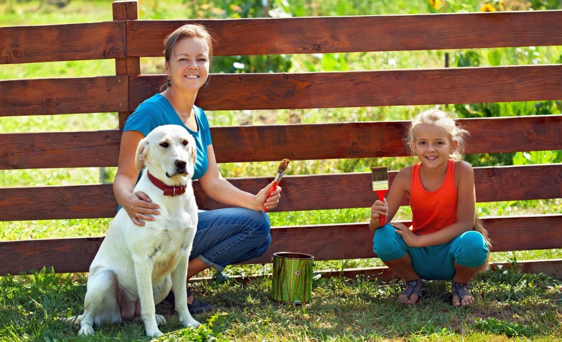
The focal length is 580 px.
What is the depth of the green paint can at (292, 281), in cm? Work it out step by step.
Edge pixels: (292, 252), (292, 303)
Actual span ≈ 34.4 cm
Span in pixels = 303 − 252 = 51 px
Depth = focal length × actual span ÷ span in pixels = 580 × 34.4 ÷ 51 = 391.2 cm
